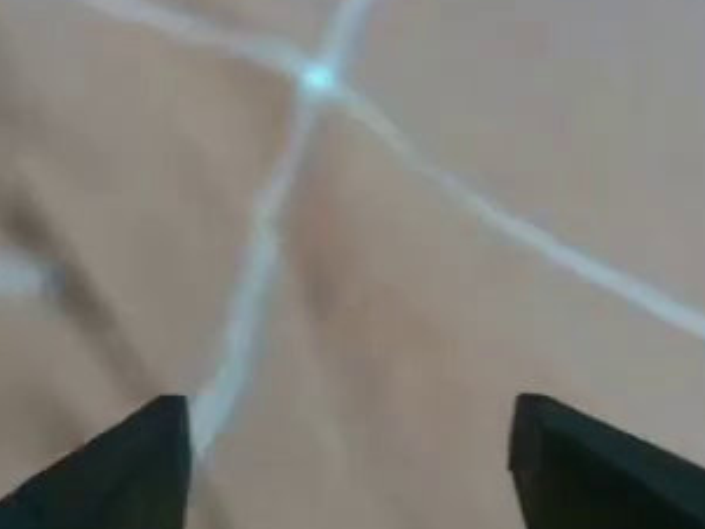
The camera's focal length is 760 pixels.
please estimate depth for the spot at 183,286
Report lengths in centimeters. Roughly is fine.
20 centimeters
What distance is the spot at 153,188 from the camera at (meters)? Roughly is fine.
0.21 meters
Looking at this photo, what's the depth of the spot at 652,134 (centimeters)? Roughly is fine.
27 centimeters
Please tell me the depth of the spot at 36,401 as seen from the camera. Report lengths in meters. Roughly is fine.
0.18 meters
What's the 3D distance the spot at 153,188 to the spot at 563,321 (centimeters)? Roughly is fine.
13 centimeters
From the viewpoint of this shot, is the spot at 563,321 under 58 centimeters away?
yes
